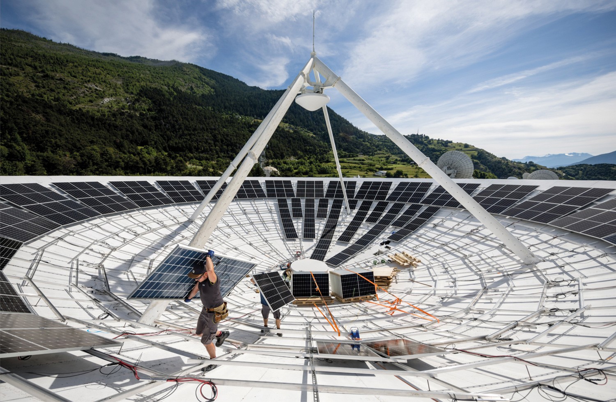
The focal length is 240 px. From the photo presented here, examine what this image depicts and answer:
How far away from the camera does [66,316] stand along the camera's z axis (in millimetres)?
9508

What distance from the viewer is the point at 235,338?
11.0m

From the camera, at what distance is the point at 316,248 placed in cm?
2927

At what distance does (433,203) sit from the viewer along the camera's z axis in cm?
3111

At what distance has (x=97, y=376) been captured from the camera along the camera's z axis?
5.55 metres

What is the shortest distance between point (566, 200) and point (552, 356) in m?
21.9

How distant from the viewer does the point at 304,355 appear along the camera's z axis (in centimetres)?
769

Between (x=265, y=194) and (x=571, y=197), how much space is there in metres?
34.0

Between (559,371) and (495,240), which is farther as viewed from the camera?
(495,240)

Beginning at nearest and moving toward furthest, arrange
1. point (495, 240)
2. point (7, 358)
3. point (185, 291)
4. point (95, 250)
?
point (7, 358) < point (185, 291) < point (95, 250) < point (495, 240)

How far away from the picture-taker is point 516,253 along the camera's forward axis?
1870cm

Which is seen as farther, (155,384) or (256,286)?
(256,286)

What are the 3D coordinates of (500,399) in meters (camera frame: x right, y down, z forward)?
(3.96, 4.09, 5.00)

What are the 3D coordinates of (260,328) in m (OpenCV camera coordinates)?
(-2.53, 6.88, 13.05)

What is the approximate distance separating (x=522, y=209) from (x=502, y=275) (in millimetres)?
9813

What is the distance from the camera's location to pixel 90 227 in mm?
20562

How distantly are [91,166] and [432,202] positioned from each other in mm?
93651

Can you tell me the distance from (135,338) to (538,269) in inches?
938

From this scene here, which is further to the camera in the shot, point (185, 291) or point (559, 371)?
point (185, 291)

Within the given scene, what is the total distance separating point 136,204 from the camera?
26438 millimetres

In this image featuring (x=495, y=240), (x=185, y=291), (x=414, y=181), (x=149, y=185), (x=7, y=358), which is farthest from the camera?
(x=414, y=181)

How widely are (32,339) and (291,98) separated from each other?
69.6 feet

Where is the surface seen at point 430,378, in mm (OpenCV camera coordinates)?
(3128, 4527, 6176)
